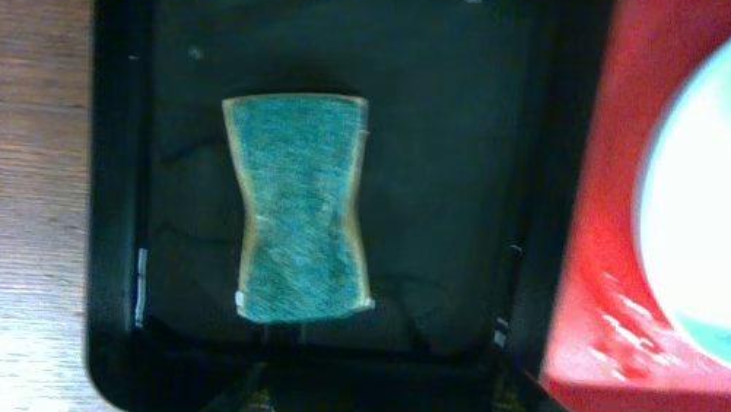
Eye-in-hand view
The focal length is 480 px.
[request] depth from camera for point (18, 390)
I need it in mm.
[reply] 223 millimetres
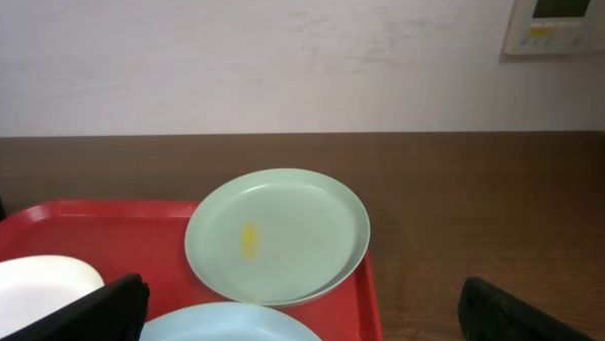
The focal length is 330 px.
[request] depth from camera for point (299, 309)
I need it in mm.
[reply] 281 millimetres
